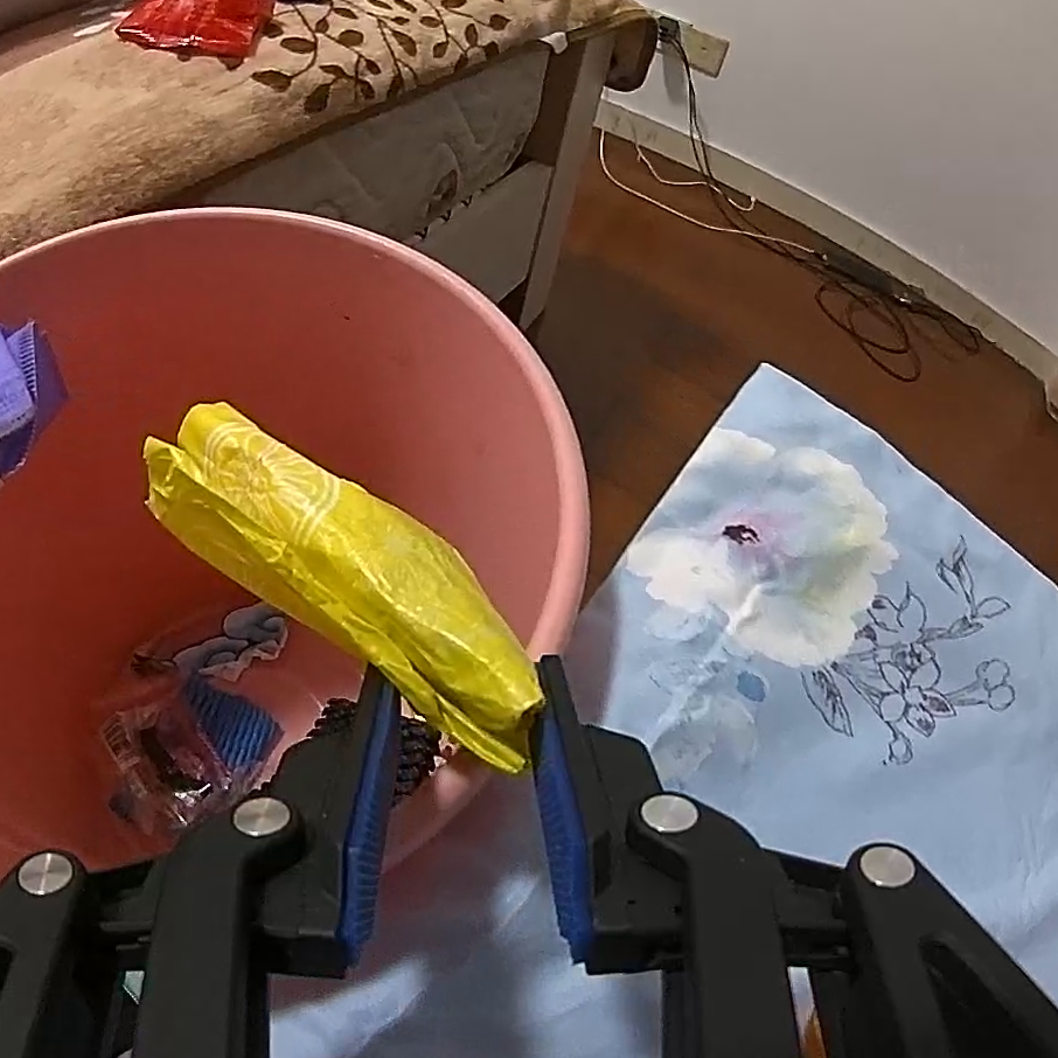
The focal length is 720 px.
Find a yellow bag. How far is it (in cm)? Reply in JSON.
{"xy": [307, 538], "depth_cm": 11.9}
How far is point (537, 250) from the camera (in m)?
0.870
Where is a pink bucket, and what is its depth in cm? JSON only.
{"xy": [398, 370], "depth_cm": 23.6}
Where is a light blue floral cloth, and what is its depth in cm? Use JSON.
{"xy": [833, 660], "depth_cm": 19.0}
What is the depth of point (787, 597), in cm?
19.7
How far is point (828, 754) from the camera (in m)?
0.174
